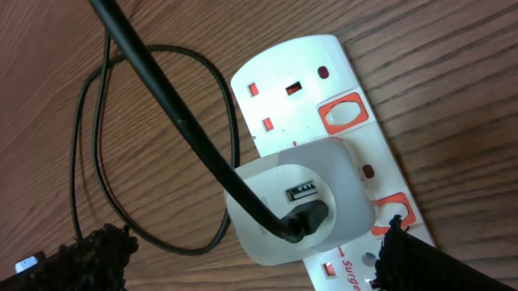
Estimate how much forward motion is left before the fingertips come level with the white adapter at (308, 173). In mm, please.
approximately 21 millimeters
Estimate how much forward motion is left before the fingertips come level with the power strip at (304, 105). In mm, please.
approximately 64 millimeters
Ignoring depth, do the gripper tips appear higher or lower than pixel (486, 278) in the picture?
higher
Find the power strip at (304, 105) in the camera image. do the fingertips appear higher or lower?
lower
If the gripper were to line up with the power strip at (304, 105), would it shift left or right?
right
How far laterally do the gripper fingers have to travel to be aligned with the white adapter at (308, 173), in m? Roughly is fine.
right by 0.02 meters
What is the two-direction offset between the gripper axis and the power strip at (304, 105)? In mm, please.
right by 25 millimeters, up by 32 millimeters
